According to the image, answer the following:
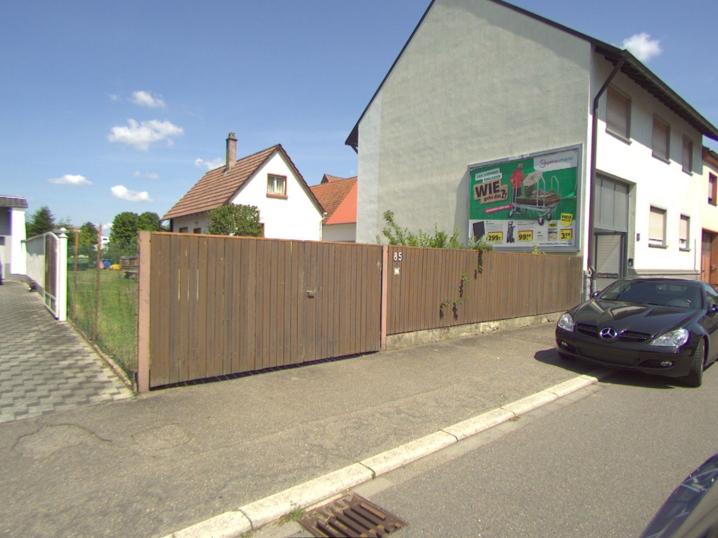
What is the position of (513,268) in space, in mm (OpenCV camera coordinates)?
(3270, -18, 9682)

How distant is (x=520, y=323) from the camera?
32.7 ft

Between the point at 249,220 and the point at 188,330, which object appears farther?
the point at 249,220

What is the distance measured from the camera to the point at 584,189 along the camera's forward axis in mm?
12372

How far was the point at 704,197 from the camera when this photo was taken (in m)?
20.6

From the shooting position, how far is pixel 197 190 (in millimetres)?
24745

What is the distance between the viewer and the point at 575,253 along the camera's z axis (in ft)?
41.3

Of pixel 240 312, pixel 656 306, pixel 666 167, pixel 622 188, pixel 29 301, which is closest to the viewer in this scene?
pixel 240 312

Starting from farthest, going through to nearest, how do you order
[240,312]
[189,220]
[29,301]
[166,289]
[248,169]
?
1. [189,220]
2. [248,169]
3. [29,301]
4. [240,312]
5. [166,289]

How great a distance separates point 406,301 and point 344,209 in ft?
79.1

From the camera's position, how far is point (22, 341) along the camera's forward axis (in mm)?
6797

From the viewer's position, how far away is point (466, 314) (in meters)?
8.53

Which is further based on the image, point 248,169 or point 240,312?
point 248,169

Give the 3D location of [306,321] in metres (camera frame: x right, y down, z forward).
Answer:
(-0.71, 0.69, 5.99)

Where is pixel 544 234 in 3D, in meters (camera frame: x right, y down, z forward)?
(5.37, -0.97, 13.26)

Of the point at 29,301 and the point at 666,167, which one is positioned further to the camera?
the point at 666,167

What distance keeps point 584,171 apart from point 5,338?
44.4ft

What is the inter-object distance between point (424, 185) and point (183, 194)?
53.6ft

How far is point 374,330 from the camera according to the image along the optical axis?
6.84 metres

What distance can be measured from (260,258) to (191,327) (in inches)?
45.1

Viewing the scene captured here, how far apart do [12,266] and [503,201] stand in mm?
22656

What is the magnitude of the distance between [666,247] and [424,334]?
1407cm

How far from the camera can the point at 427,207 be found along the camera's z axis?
16.9 meters
